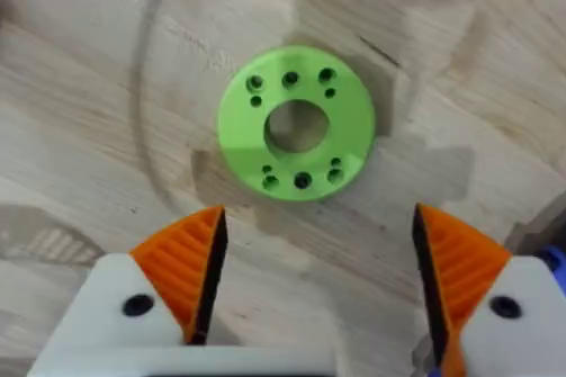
Question: What is the distance between the camera and the green disc located at (295, 73)?
Answer: I'd say 21.8 cm.

Question: Is the green disc located at (295, 73) more than 4 cm wide, edge to edge? True or false?
Answer: True

